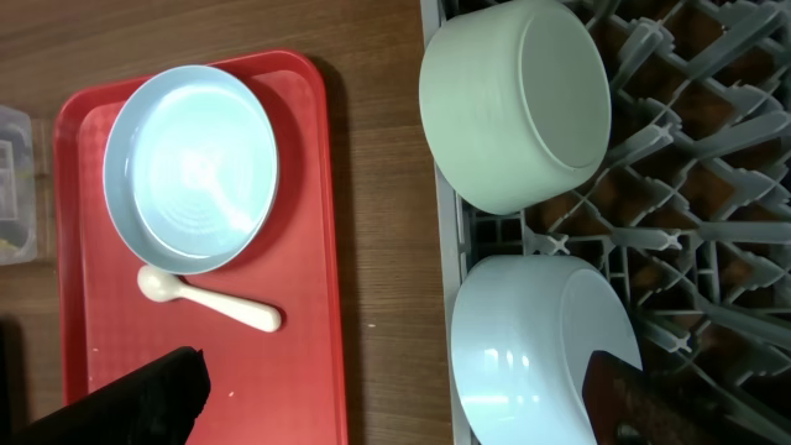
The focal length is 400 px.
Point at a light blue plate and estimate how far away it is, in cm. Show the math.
Pixel: (190, 156)
Opposite edges: (190, 66), (190, 273)
Size in the image = 273 - 66 = 207 px
Physical size: about 18.4 cm
Distance from the camera = focal length * physical size / size in the image = 400 * 18.4 / 207 = 35.6 cm
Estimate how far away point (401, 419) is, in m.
0.32
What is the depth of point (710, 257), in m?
0.26
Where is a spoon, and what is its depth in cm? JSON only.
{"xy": [161, 284], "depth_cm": 36.8}
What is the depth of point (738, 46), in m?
0.22
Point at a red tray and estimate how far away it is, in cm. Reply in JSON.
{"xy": [276, 403], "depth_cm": 34.7}
